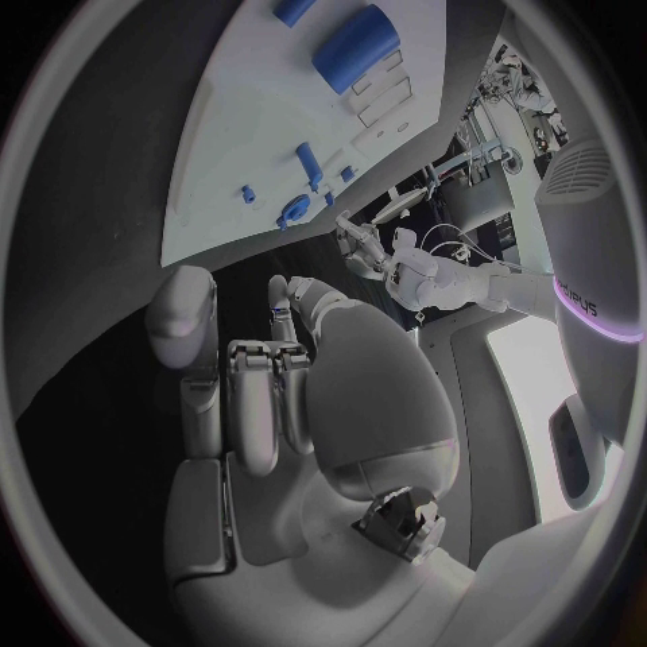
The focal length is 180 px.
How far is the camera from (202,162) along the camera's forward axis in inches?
3.95

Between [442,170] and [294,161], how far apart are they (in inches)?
56.01

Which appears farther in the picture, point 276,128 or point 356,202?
point 356,202

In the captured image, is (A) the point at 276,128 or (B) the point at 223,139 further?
(A) the point at 276,128

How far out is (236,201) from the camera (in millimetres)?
182

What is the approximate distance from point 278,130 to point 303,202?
18.6cm

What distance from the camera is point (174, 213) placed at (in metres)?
0.137

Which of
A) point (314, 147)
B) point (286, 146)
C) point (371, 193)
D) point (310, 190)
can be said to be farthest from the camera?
point (371, 193)

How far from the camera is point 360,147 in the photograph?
0.228m

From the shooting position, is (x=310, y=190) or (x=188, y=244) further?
(x=310, y=190)

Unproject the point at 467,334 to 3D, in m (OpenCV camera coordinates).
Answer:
(2.116, 0.144, 2.087)

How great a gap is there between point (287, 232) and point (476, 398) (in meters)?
2.261

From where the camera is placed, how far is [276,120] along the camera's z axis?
0.112m

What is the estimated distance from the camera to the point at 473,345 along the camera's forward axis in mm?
1903

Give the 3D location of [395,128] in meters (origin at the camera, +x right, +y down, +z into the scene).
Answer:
(0.122, -0.246, 0.210)

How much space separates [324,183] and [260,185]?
0.514 ft

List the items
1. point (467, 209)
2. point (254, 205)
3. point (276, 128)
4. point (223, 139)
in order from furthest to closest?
point (467, 209) → point (254, 205) → point (276, 128) → point (223, 139)

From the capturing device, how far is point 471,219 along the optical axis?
1.058 meters

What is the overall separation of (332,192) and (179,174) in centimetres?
32.3

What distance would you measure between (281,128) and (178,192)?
9.7 centimetres

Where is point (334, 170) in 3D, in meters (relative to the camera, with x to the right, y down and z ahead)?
(0.028, -0.207, 0.268)

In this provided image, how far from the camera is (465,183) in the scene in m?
1.029

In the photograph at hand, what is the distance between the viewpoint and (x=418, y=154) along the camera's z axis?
1.308 feet
